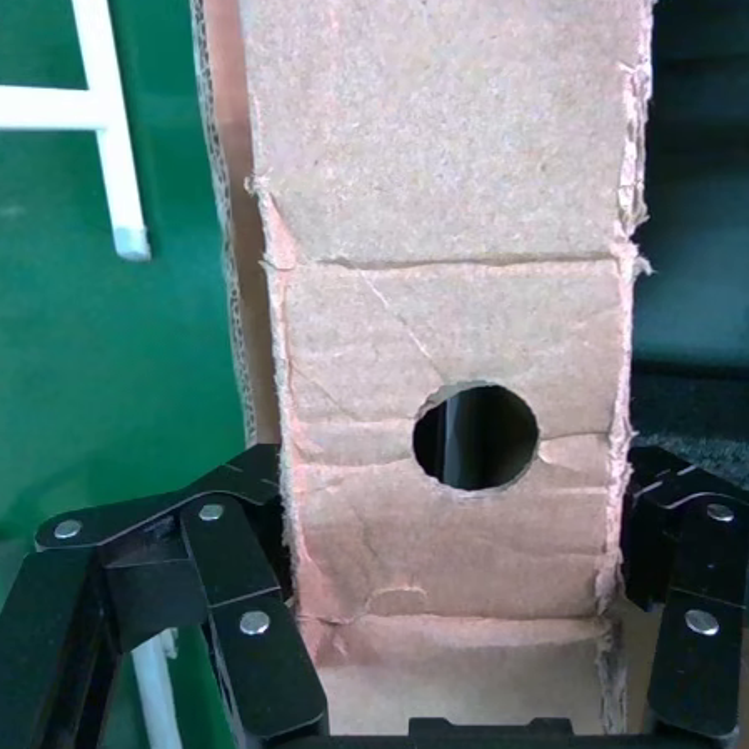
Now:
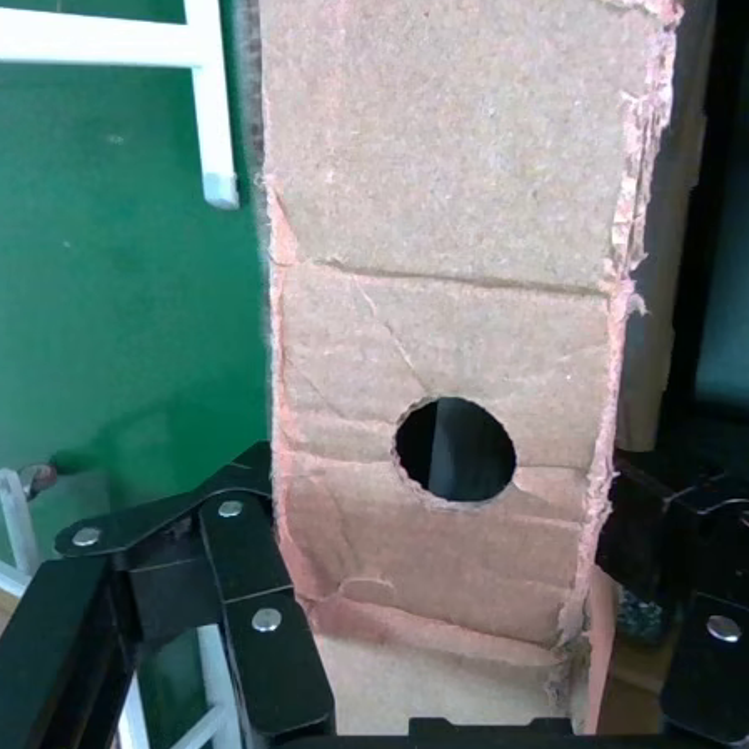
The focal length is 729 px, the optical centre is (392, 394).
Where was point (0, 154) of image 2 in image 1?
out of view
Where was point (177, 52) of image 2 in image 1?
[81, 116]
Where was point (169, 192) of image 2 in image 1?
[77, 250]
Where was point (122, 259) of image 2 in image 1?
[34, 319]
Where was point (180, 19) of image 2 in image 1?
[82, 85]
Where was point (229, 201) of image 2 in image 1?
[141, 252]
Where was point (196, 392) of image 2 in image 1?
[117, 444]
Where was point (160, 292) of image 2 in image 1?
[75, 348]
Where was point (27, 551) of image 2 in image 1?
out of view
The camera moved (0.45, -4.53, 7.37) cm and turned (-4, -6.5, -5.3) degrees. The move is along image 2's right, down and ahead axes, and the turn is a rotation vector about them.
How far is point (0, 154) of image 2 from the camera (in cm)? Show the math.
In image 1: out of view, so can't triangulate
Estimated depth ≈ 151.6 cm
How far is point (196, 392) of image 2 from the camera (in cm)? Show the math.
In image 1: (117, 444)
Lens distortion: small
Without the rotation = (117, 444) rotated by (4, 6.5, 5.3) degrees = (207, 371)
Disparity in y = 371 − 392 = -21 px
Pixels from centre = 371 − 394 = -23 px
Depth = (focal length × move down − pixels from centre × move ahead) ÷ disparity = (729 × (-4.53) − (-23) × 7.37) ÷ (-21) = (-3302.37 − (-169.51)) ÷ (-21) = -3132.86 ÷ (-21) = 149.2 cm
